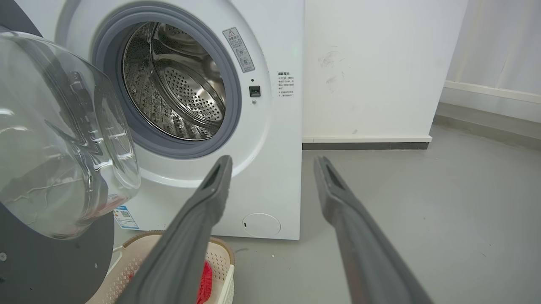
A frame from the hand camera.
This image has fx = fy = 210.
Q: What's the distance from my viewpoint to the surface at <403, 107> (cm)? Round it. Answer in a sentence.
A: The surface at <403, 107> is at a depth of 98 cm.
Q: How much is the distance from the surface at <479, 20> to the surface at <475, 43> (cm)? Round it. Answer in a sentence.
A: The surface at <475, 43> lies at a distance from the surface at <479, 20> of about 12 cm.
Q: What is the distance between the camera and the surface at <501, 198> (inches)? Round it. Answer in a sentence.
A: The surface at <501, 198> sits 29 in from the camera.
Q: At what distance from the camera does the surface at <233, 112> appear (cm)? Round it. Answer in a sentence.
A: The distance between the lens and the surface at <233, 112> is 46 cm.
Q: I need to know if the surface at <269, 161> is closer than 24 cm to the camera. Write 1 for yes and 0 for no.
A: 0
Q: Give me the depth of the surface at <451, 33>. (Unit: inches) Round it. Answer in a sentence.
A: The estimated depth of the surface at <451, 33> from the camera is 32 in.
